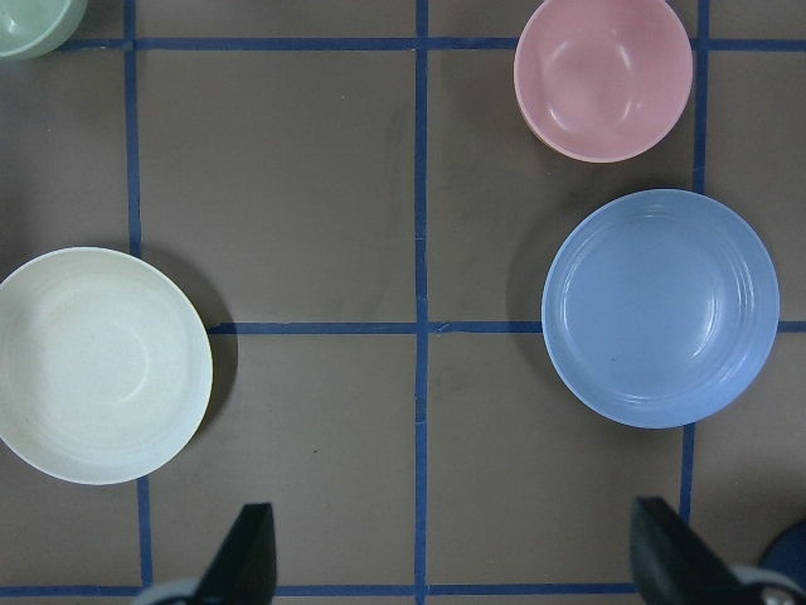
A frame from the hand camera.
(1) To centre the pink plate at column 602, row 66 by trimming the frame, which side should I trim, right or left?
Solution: Left
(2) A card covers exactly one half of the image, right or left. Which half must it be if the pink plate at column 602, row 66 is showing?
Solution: Left
